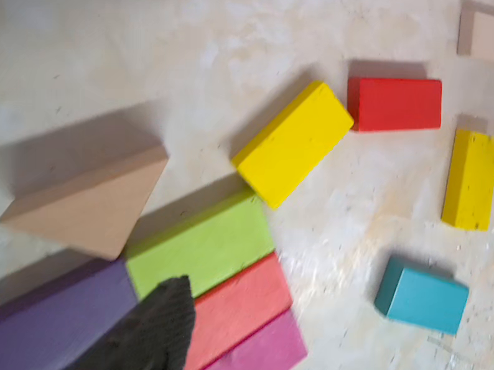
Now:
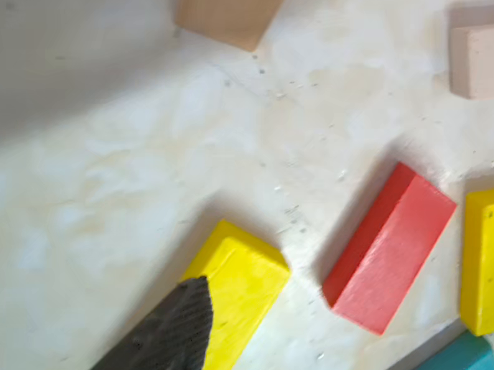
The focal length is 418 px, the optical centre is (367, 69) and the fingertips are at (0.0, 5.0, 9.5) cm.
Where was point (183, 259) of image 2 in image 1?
[286, 98]
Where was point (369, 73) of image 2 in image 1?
[411, 22]
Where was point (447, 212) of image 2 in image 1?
[444, 130]
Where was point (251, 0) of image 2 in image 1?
out of view
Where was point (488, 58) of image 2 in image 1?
[484, 30]
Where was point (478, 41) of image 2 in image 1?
[479, 18]
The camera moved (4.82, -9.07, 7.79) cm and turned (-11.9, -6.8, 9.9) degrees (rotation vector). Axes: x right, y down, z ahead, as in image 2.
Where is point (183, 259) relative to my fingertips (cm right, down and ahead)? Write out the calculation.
Match in image 1: (286, 98)
Lens distortion: small
Without the rotation = (286, 98) rotated by (11.9, 6.8, -9.9) degrees = (335, 20)
Disparity in y = 20 − 259 = -239 px
Pixels from centre = 20 − 69 = -49 px
Depth = (focal length × move down − pixels from centre × move ahead) / disparity = (418 × (-9.07) − (-49) × 7.79) / (-239) = (-3791.26 − (-381.71)) / (-239) = -3409.55 / (-239) = 14.3 cm
Right of the camera ≈ -6.3 cm
Down from the camera ≈ 6.1 cm
From the fingertips = (right, down, depth) − fingertips = (-6.3, 6.1, 14.3) − (0.0, 5.0, 9.5) = (-6.3, 1.1, 4.8) cm
Would the fingertips close on that exact spot? no
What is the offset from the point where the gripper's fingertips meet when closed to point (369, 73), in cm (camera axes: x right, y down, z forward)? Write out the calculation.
Match in image 1: (411, 22)
Lens distortion: small
Without the rotation = (411, 22) rotated by (11.9, 6.8, -9.9) degrees = (448, -83)
Disparity in y = -83 − 73 = -156 px
Pixels from centre = -83 − 69 = -152 px
Depth = (focal length × move down − pixels from centre × move ahead) / disparity = (418 × (-9.07) − (-152) × 7.79) / (-156) = (-3791.26 − (-1184.08)) / (-156) = -2607.18 / (-156) = 16.7 cm
Right of the camera = (x − centre x) × depth / focal length = (369 − 367) × 16.7 / 418 = 0.1 cm
Down from the camera = (y − centre y) × depth / focal length = (73 − 69) × 16.7 / 418 = 0.2 cm
From the fingertips = (right, down, depth) − fingertips = (0.1, 0.2, 16.7) − (0.0, 5.0, 9.5) = (0.1, -4.8, 7.2) cm
Would the fingertips close on that exact spot? no
